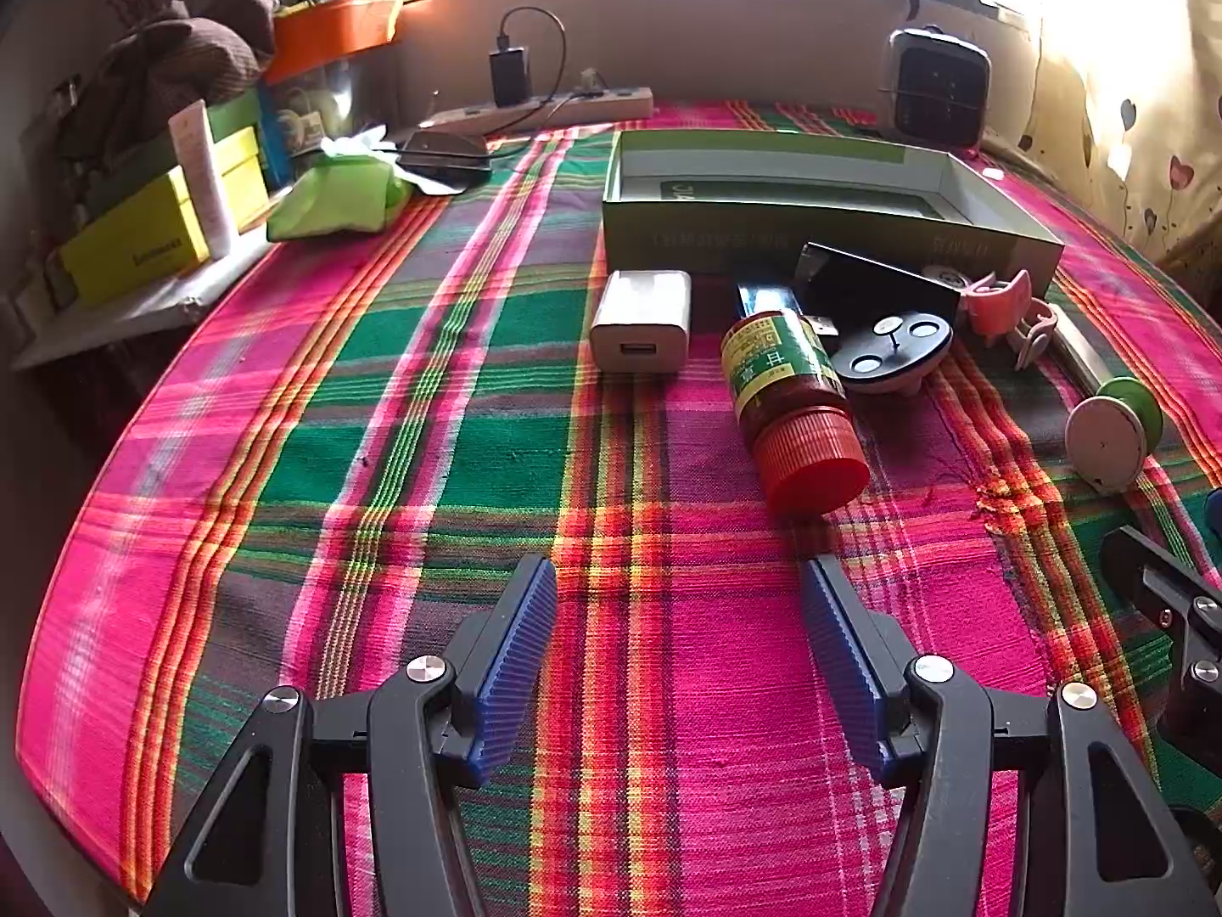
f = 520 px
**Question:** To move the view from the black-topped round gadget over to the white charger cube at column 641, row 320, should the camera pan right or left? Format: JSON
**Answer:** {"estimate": "left"}

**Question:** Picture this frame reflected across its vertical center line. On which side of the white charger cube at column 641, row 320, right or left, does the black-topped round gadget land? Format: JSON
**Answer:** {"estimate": "left"}

